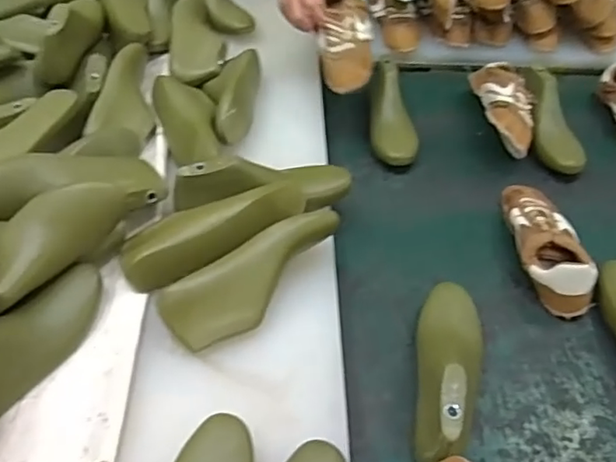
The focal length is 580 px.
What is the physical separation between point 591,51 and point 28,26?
1087mm

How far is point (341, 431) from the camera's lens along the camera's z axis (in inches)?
23.67

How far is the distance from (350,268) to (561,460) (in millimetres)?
335

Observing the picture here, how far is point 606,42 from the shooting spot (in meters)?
1.116

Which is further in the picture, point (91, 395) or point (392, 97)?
point (392, 97)

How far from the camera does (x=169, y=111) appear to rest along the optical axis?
0.885m

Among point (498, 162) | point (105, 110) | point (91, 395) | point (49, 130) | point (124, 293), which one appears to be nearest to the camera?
point (91, 395)

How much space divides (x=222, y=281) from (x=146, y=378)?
0.432 feet

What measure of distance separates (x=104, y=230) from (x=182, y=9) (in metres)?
0.542

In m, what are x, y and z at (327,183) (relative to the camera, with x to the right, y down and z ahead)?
(0.026, -0.065, 0.804)

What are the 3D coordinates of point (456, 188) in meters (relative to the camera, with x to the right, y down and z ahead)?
(0.233, -0.067, 0.919)

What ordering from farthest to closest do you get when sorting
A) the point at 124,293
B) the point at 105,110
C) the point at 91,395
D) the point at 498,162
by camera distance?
the point at 498,162
the point at 105,110
the point at 124,293
the point at 91,395

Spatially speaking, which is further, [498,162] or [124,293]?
[498,162]

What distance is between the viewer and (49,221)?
647 millimetres

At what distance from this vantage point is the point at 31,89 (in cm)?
90.2

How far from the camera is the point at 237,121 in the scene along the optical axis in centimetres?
86.1

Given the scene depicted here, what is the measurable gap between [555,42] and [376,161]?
495 millimetres

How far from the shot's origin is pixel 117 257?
0.730 meters

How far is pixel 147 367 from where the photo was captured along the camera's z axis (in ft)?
2.094

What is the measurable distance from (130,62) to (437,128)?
1.737 ft

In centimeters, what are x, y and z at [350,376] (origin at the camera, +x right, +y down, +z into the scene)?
(4.9, 16.9, 67.8)

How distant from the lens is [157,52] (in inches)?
40.61

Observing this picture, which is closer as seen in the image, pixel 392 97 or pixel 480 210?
pixel 480 210
